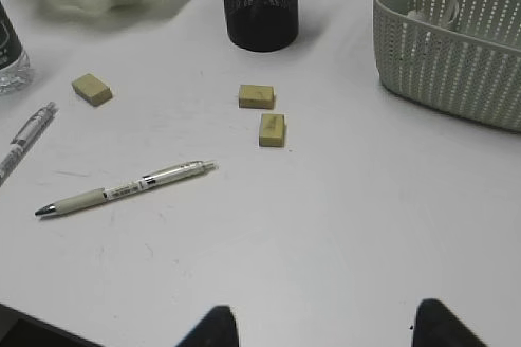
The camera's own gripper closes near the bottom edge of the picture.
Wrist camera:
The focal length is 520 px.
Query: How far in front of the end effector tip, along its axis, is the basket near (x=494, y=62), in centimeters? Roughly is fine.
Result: Estimated 35 centimeters.
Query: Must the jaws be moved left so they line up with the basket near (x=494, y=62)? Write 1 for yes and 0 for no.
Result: 0
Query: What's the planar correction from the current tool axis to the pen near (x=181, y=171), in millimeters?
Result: Move 117 millimeters left and 60 millimeters down.
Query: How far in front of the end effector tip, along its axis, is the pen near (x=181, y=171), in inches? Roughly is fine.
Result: About 13 inches, forward only.
